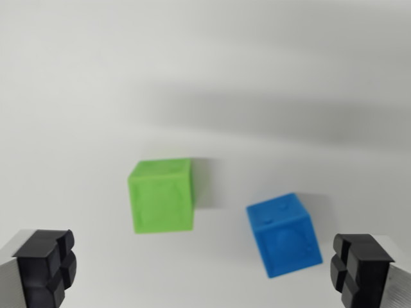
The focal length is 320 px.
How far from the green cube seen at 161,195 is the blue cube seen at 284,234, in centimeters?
11.9 cm.

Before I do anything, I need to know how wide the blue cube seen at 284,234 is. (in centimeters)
5.4 cm.

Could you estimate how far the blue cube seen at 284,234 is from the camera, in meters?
0.303 m.

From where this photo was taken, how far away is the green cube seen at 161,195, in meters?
0.286 m.

